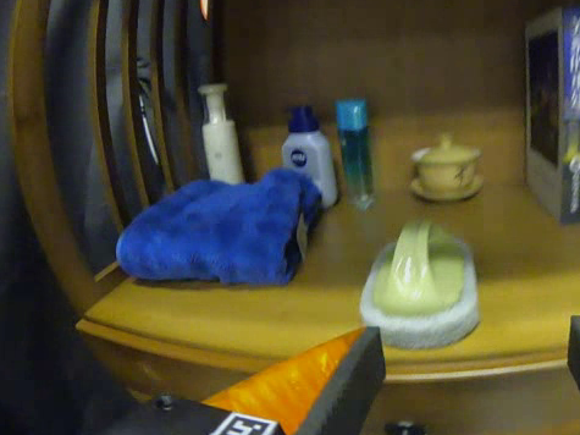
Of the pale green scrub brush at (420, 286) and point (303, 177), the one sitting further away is point (303, 177).
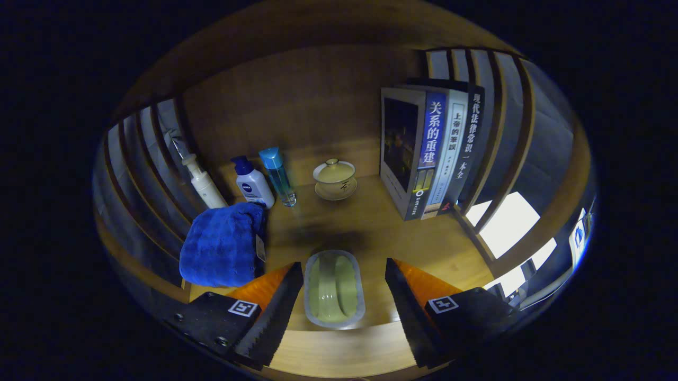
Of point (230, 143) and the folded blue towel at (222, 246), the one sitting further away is point (230, 143).
